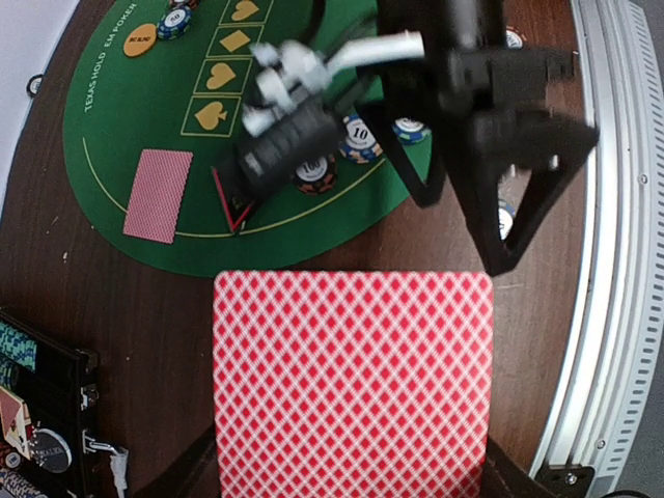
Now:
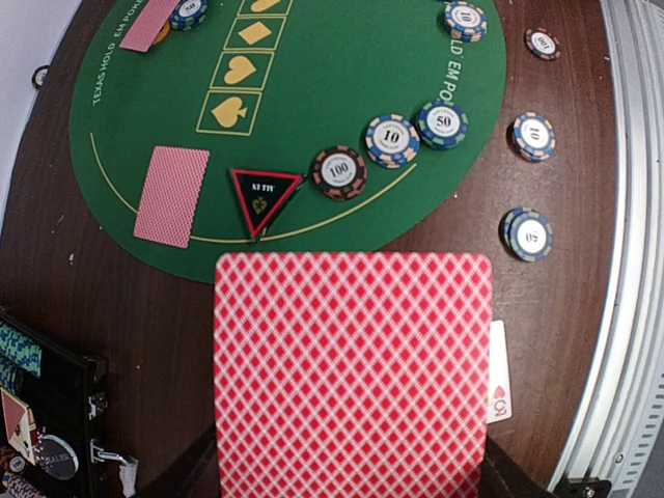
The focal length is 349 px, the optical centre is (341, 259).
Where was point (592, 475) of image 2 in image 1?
[575, 462]
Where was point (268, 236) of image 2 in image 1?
[247, 229]
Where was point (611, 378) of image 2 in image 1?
[588, 363]
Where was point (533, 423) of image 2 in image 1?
[509, 408]
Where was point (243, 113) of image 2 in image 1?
[223, 116]
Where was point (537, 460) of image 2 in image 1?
[516, 445]
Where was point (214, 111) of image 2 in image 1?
[197, 115]
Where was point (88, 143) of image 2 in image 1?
[81, 148]
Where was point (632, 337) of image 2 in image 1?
[607, 322]
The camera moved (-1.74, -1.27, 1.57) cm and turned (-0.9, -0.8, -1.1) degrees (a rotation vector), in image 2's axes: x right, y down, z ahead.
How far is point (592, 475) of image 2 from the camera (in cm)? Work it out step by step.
Match in image 1: (575, 462)
Lens distortion: too large to triangulate
Estimated depth ≈ 24.1 cm
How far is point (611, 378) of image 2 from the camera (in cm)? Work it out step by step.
Match in image 1: (588, 363)
Lens distortion: too large to triangulate
Estimated depth ≈ 24.5 cm
